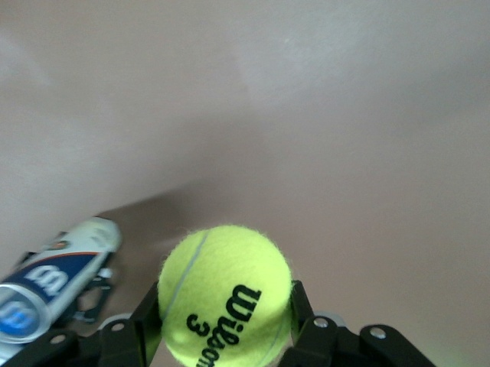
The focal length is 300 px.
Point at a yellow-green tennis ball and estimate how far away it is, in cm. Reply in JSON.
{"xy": [225, 282], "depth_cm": 11.4}
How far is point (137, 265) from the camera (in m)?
0.540
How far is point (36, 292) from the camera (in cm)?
32.6
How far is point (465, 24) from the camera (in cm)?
42.4
